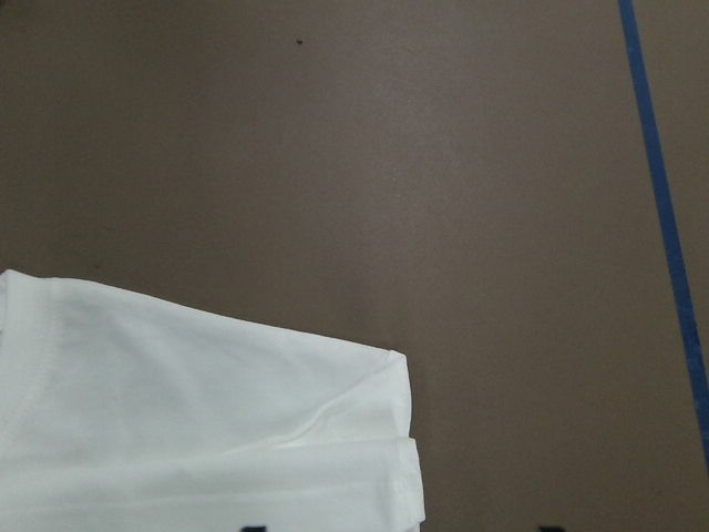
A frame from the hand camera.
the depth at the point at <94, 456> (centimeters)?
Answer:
Approx. 25.1 centimeters.
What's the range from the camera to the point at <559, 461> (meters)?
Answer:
Approx. 0.267 meters.
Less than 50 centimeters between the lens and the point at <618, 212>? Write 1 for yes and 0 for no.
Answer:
1
